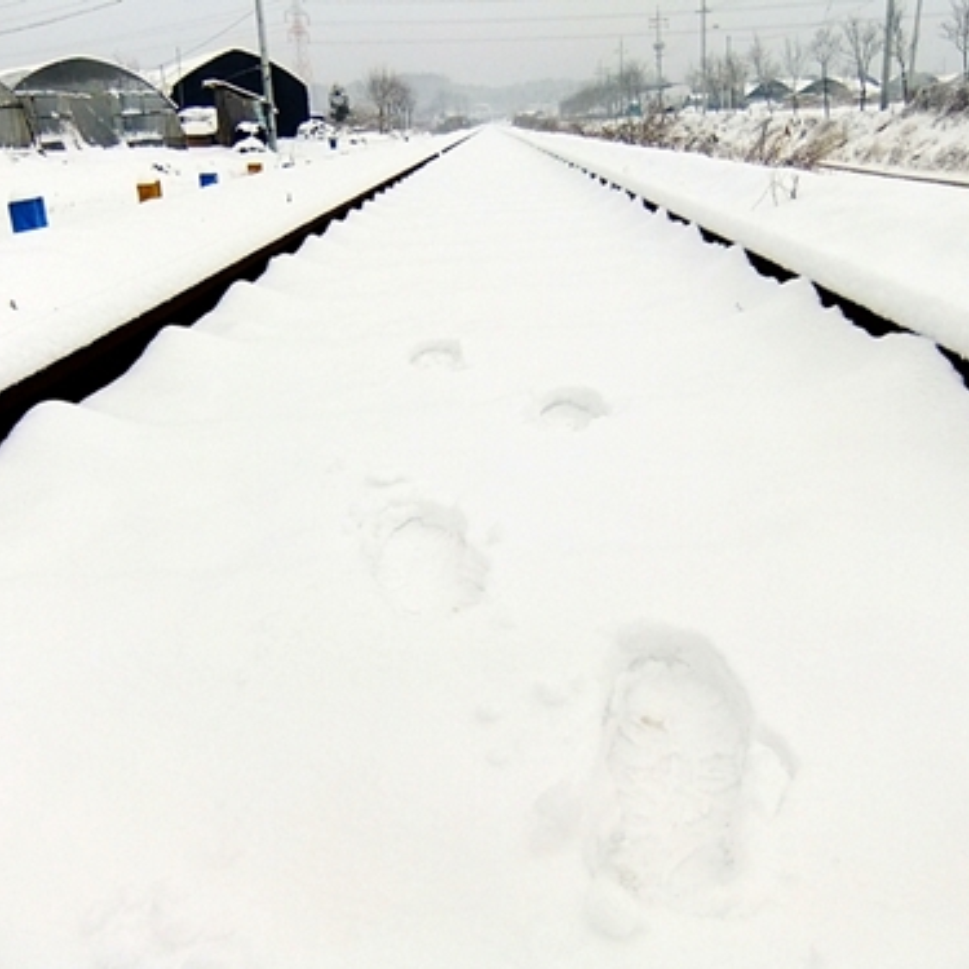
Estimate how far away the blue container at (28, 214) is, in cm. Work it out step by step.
Endpoints: (9, 217), (46, 211)
Real span ≈ 27.9 cm
Span in pixels = sqrt((46 - 9)^2 + (217 - 211)^2) = 37 px
Focal length ≈ 780 px
Distance from the camera = focal length * real span / span in pixels = 780 * 27.9 / 37 = 588.2 cm
